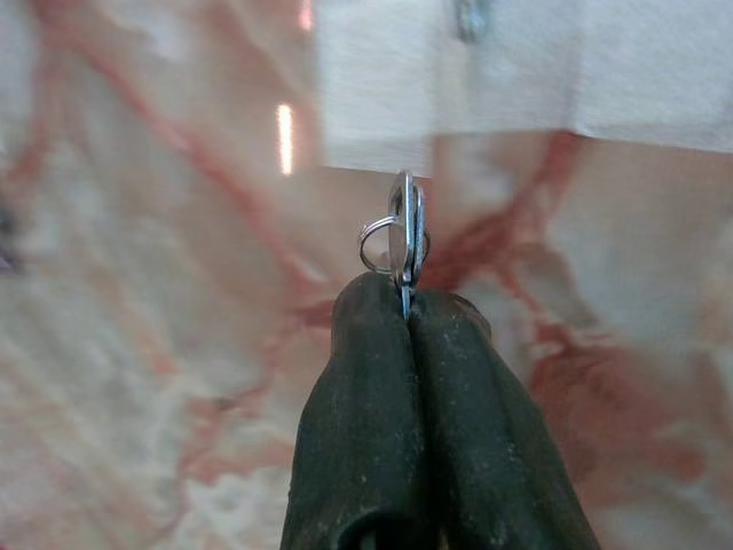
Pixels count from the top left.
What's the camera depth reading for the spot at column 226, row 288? About 189 mm
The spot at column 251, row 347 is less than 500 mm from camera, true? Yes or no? Yes
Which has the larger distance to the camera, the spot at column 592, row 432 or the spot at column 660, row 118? The spot at column 592, row 432
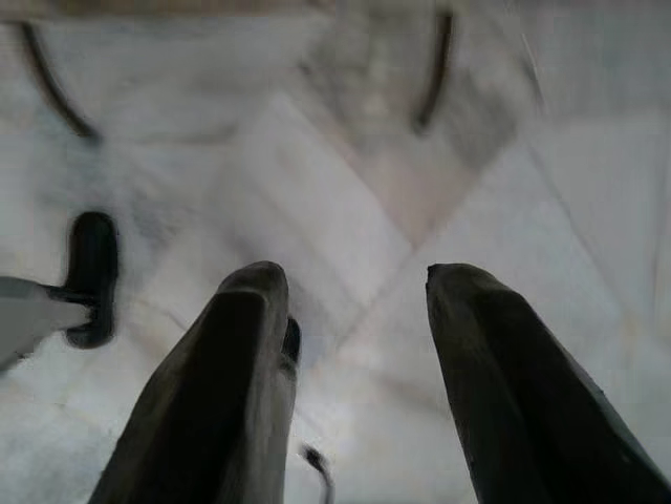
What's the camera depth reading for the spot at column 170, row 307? About 632 mm
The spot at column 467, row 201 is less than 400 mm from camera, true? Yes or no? No
